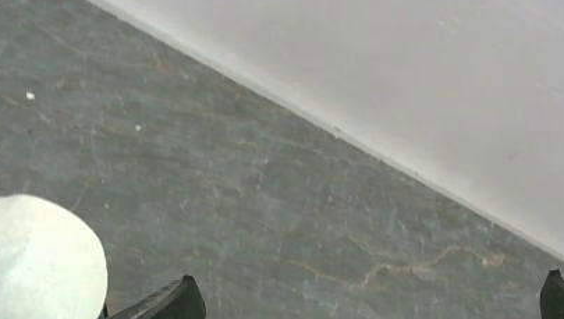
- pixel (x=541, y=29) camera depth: 554 mm
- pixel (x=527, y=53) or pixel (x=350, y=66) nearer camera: pixel (x=527, y=53)
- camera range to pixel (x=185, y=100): 665 mm
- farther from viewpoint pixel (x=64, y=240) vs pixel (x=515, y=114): pixel (x=515, y=114)
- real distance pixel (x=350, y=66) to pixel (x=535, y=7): 204 mm
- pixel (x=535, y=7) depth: 545 mm
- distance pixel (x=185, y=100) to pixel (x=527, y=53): 352 mm
